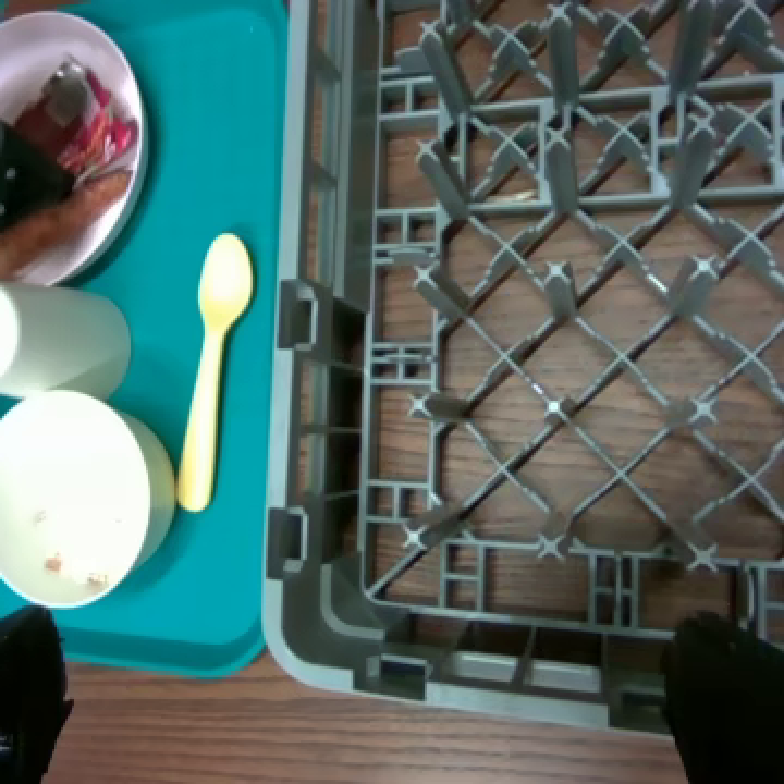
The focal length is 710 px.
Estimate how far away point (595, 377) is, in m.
0.346
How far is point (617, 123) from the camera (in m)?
0.336
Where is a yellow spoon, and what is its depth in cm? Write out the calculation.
Pixel: (227, 275)
Opposite edges: (189, 510), (235, 235)
Span in the image = √((235 - 189)² + (510 - 235)²) = 279 px
Real span ≈ 16.0 cm
Depth = focal length × real span / span in the image = 710 × 16.0 / 279 = 40.7 cm
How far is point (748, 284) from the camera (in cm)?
32.8
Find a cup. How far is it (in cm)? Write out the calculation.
Pixel: (29, 338)
Opposite edges: (29, 393), (36, 287)
Span in the image = √((36 - 29)² + (393 - 287)²) = 106 px
Real span ≈ 5.8 cm
Depth = focal length × real span / span in the image = 710 × 5.8 / 106 = 38.8 cm
